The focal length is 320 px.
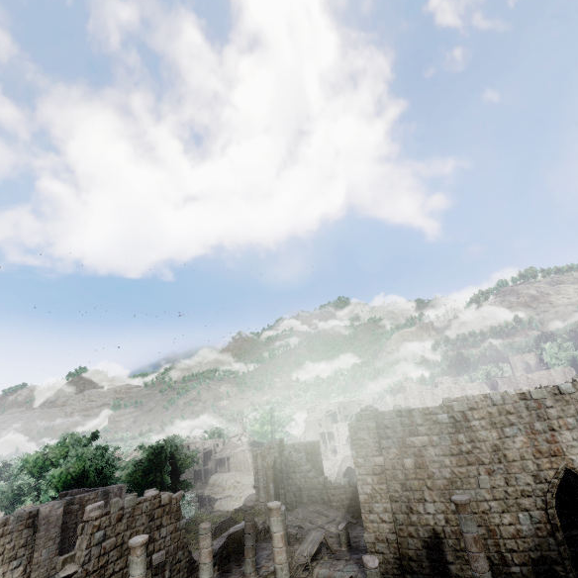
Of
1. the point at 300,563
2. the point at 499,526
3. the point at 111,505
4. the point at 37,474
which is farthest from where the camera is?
the point at 37,474

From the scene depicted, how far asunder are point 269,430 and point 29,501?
156 feet

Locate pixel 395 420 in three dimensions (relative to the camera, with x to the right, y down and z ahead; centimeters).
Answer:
(489, 608, 1420)

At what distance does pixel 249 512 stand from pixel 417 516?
8.47 meters

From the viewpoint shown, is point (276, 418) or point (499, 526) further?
point (276, 418)

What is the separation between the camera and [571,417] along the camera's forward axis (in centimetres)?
1179

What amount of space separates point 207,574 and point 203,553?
0.73 meters

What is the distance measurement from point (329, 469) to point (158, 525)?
35536 mm

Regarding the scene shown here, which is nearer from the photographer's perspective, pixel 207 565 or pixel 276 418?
pixel 207 565

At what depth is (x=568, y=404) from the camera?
1197 centimetres

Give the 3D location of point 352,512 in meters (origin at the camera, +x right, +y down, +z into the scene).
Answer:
(4.60, 16.07, 22.09)

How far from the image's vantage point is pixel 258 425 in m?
73.2

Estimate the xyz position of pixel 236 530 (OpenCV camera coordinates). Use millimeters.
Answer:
(-3155, 14704, 18837)

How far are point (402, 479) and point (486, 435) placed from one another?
13.0 ft

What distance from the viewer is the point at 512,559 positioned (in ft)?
36.9

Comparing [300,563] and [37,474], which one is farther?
[37,474]

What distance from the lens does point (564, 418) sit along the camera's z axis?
38.9 ft

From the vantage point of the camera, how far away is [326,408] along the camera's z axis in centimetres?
7376

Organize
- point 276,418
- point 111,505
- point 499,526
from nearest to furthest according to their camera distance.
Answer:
point 499,526, point 111,505, point 276,418

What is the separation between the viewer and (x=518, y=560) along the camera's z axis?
1117 cm

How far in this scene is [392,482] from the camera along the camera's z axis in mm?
13489

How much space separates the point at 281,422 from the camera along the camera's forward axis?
74.1 metres

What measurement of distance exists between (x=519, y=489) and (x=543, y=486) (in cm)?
85
